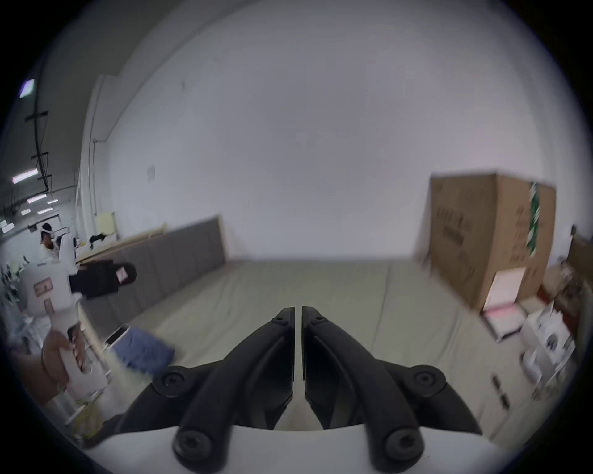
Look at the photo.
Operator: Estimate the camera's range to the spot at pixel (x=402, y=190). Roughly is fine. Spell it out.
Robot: Ninety-one centimetres.
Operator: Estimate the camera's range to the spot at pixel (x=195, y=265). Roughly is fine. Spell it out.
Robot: One hundred six centimetres.
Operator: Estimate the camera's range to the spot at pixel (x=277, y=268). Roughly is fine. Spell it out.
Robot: One hundred ten centimetres.
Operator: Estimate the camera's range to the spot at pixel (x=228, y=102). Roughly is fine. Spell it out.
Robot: One hundred six centimetres.
